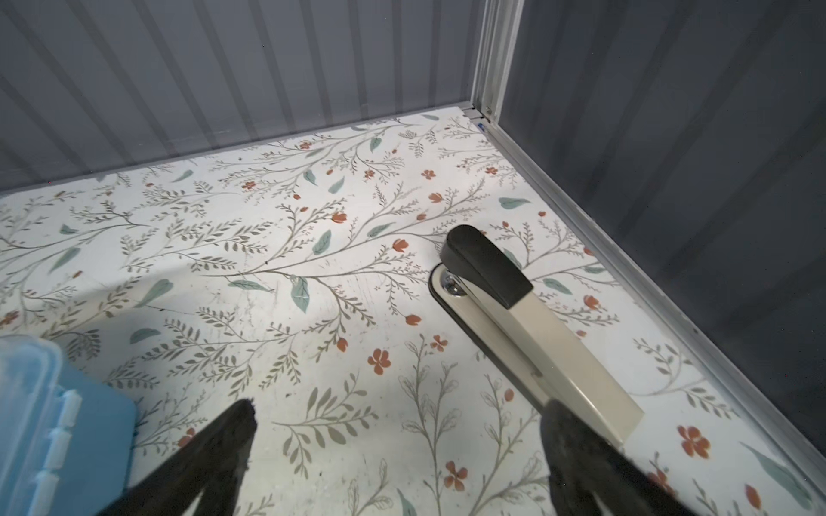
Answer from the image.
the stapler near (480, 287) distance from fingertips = 114 millimeters
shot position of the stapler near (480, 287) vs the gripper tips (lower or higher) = higher
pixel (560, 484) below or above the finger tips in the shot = below
